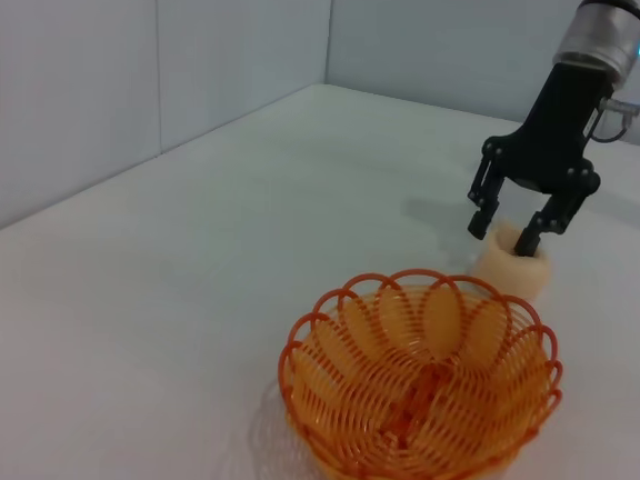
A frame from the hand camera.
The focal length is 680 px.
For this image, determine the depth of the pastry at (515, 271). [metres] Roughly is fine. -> Roughly 0.44 m from the viewpoint.
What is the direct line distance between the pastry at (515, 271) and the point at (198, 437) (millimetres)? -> Straight line: 233 mm.
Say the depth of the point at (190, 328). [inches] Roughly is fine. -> I'd estimate 16 in.
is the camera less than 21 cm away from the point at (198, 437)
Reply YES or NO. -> NO.
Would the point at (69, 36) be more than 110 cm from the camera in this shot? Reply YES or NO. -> NO.
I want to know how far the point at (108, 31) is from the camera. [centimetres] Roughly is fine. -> Close to 54 cm.
